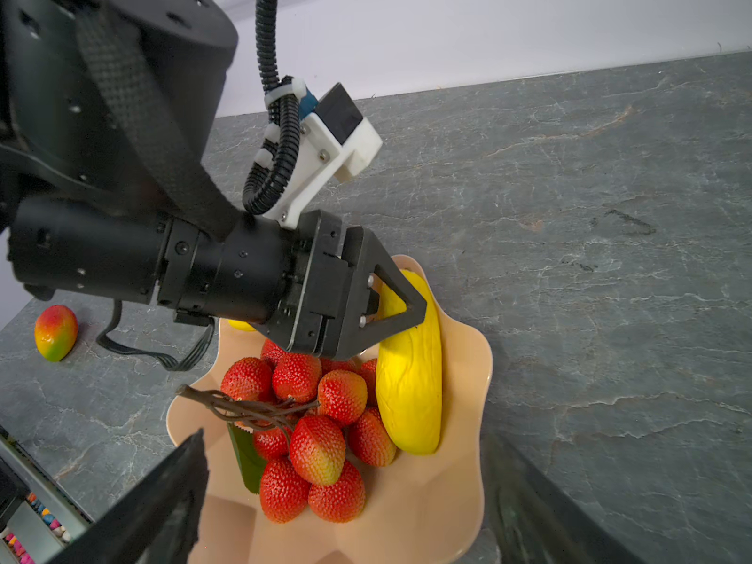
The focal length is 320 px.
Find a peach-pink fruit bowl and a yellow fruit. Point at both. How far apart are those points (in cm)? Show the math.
Peach-pink fruit bowl: pixel (425, 513), depth ≈ 19.4 cm
Yellow fruit: pixel (410, 386), depth ≈ 20.7 cm
Difference in the image plane ≈ 6.9 cm
Depth difference = 20.7 - 19.4 = 1.3 cm
Distance = sqrt(difference in the image plane^2 + depth difference^2) = sqrt(6.9^2 + 1.3^2) = 7.0 cm
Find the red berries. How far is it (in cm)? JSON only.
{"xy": [317, 415], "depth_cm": 21.6}
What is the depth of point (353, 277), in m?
0.160
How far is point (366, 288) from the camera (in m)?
0.167
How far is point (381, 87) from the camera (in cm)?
63.3
